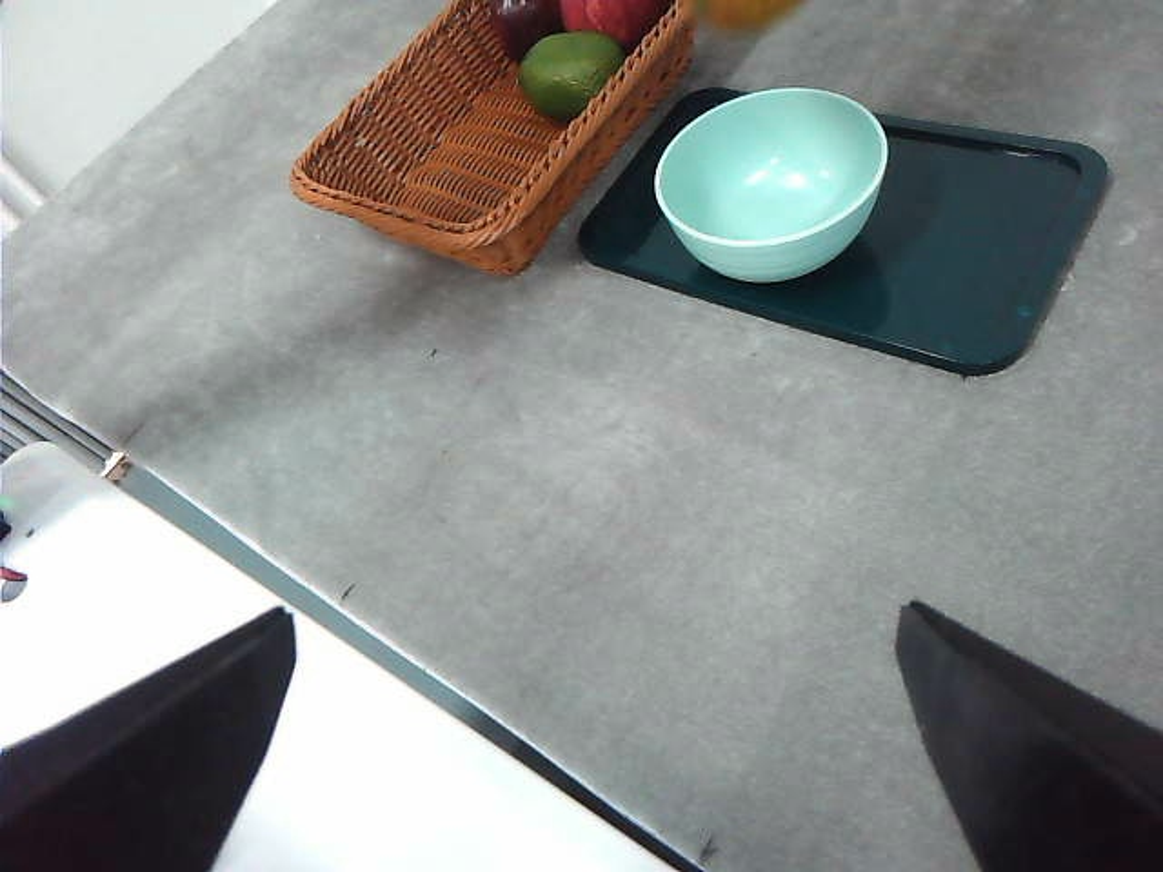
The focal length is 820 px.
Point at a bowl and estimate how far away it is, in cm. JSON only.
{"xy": [771, 184], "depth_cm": 48.3}
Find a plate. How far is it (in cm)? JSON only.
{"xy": [980, 238], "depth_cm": 43.8}
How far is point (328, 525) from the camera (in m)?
0.46
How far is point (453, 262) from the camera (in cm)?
55.0
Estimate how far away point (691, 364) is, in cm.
45.0
